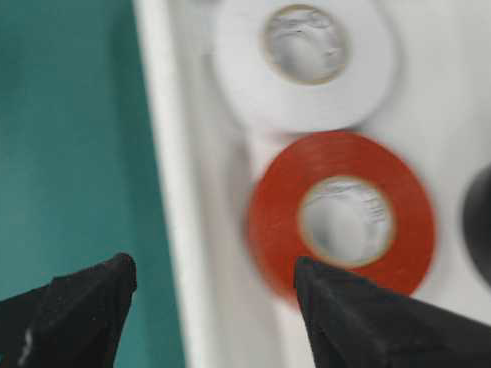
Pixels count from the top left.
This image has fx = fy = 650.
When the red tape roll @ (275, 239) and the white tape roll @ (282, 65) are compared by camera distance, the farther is the white tape roll.
